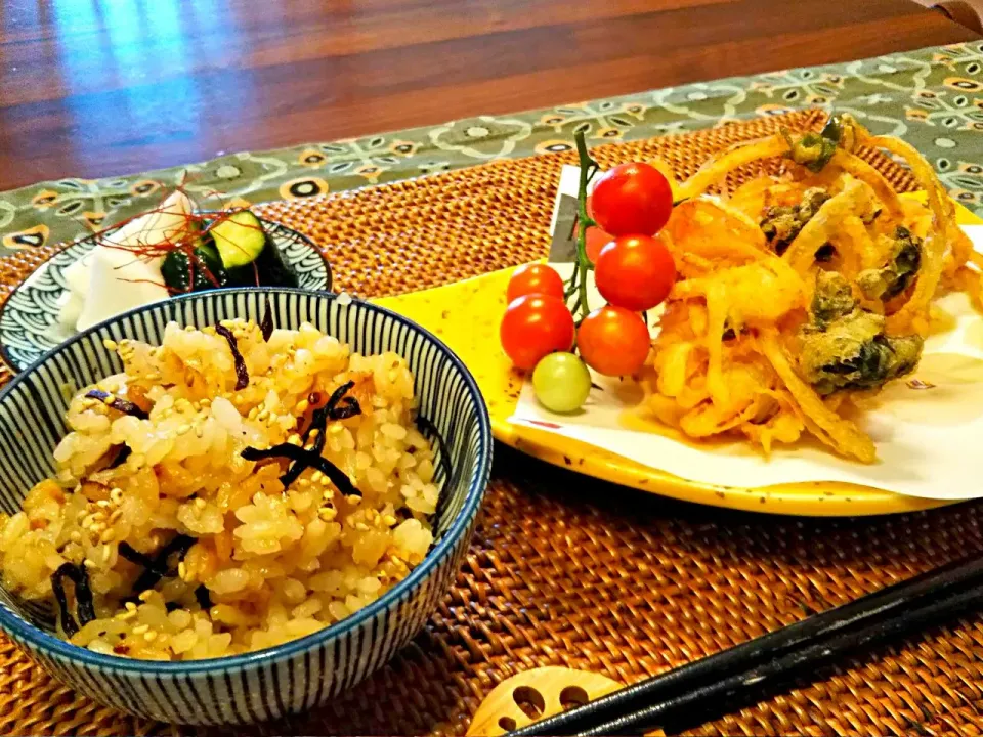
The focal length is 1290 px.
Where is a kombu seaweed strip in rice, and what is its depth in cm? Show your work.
Location: (307, 462)
Opposite edges: (245, 448), (360, 491)
Apparent size = √((360 - 245)² + (491 - 448)²) = 123 px
Real size ≈ 2.9 cm
Depth = focal length · real size / apparent size = 1290 · 2.9 / 123 = 30.4 cm
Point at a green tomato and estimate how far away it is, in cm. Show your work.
Location: (561, 382)
Opposite edges: (550, 353), (572, 410)
Apparent size = √((572 - 550)² + (410 - 353)²) = 61 px
Real size ≈ 1.8 cm
Depth = focal length · real size / apparent size = 1290 · 1.8 / 61 = 38.1 cm
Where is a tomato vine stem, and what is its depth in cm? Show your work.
Location: (582, 231)
Opposite edges: (578, 323), (582, 131)
Apparent size = √((582 - 578)² + (323 - 131)²) = 192 px
Real size ≈ 5.9 cm
Depth = focal length · real size / apparent size = 1290 · 5.9 / 192 = 39.6 cm
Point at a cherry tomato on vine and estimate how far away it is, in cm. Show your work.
Location: (635, 272)
Opposite edges: (594, 273), (675, 270)
Apparent size = √((675 - 594)² + (273 - 270)²) = 81 px
Real size ≈ 2.4 cm
Depth = focal length · real size / apparent size = 1290 · 2.4 / 81 = 38.2 cm
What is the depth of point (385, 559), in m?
0.30
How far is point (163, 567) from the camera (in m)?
0.30
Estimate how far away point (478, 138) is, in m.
0.57
